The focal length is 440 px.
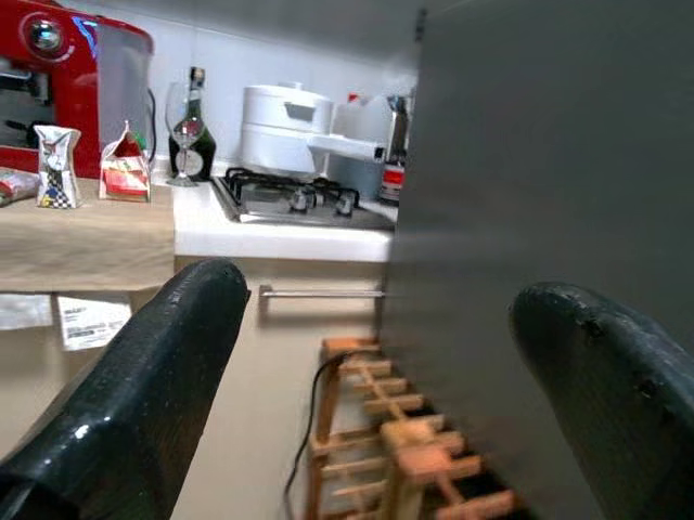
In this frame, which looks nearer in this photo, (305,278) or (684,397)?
(684,397)

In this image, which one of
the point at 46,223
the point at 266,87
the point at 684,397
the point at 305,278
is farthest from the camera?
the point at 266,87

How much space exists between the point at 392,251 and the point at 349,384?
8.22 inches

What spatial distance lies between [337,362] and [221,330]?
56.8 centimetres

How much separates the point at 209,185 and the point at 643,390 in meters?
0.920

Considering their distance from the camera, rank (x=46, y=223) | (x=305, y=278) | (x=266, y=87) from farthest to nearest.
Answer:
(x=266, y=87) → (x=305, y=278) → (x=46, y=223)

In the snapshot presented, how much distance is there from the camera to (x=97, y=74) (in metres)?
0.743

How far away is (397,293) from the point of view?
60.3 centimetres

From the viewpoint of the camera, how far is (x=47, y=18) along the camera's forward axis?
69.6 cm

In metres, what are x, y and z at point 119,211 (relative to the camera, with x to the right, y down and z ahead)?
(-0.291, -0.058, 0.560)

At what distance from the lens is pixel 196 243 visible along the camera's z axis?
546 millimetres

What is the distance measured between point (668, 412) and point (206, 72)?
3.563 feet

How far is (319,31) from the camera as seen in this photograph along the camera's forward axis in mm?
1037

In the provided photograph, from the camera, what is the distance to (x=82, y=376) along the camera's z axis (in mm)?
61

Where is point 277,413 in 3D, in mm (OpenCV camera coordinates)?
(-106, 239, 667)

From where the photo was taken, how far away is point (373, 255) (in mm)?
628

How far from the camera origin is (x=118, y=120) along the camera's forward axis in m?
0.782

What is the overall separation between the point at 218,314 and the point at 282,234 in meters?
0.508

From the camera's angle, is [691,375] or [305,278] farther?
[305,278]

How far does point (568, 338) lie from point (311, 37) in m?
1.100

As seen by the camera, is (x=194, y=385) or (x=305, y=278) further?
(x=305, y=278)

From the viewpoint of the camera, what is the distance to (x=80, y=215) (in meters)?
0.508

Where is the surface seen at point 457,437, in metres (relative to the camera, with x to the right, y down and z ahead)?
(0.117, 0.191, 0.462)
